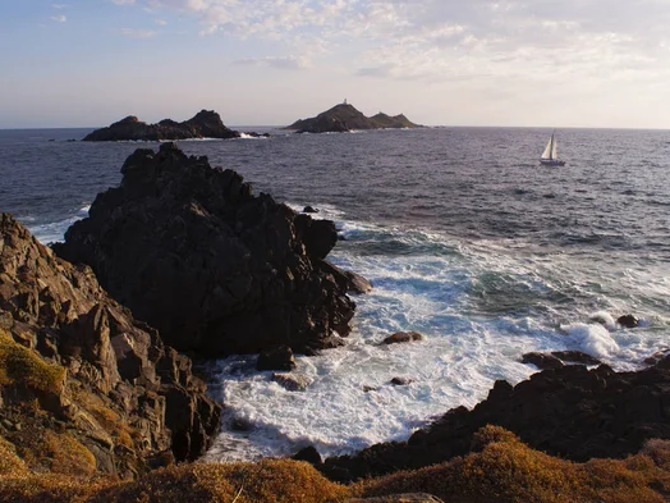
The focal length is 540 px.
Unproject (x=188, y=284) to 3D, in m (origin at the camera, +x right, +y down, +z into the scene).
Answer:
(-8.58, 1.95, 31.85)

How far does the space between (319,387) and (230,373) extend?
5.16 metres

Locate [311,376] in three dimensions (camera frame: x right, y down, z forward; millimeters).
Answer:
(-1227, 6483, 28163)

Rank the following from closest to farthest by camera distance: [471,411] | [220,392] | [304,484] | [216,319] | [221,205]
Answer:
[304,484] → [471,411] → [220,392] → [216,319] → [221,205]

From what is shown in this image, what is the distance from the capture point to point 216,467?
12254mm

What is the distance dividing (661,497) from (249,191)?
32025 mm

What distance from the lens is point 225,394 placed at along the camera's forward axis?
2634 cm

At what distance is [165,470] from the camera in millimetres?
12246

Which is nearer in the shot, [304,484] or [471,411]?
[304,484]

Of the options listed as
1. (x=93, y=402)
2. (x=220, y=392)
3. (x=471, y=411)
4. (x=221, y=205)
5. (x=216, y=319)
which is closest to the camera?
(x=93, y=402)

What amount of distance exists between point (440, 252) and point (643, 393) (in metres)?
29.9

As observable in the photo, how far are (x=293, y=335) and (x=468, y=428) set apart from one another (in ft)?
44.5

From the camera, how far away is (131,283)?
32.8 meters

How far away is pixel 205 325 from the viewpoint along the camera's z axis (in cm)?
3157

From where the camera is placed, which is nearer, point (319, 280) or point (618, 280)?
point (319, 280)

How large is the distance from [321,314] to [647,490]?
869 inches

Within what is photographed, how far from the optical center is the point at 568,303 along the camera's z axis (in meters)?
37.0

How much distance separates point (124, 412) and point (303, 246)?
19.2 m

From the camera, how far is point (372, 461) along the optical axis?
19666 mm

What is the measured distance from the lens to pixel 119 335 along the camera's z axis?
22.8 meters

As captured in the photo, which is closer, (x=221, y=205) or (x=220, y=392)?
(x=220, y=392)

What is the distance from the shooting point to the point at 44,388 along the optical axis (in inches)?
641

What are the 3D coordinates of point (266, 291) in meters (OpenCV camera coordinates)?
(-4.12, 2.39, 32.78)
